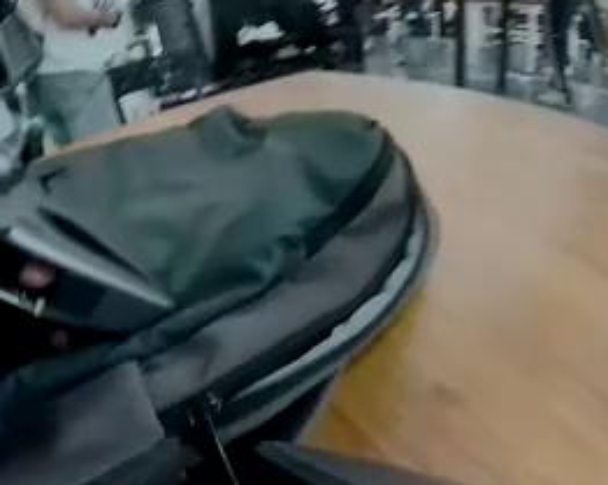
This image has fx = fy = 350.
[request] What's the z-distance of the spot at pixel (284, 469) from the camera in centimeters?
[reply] Estimated at 7.4 cm.
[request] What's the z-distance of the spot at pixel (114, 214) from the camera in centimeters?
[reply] Estimated at 25.5 cm.
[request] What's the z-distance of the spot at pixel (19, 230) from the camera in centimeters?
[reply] Estimated at 10.1 cm.
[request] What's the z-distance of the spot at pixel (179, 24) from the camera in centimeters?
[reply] Estimated at 269.1 cm.
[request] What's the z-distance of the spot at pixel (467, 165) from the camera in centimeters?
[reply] Estimated at 39.6 cm.
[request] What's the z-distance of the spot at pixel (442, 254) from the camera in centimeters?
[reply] Estimated at 27.0 cm.
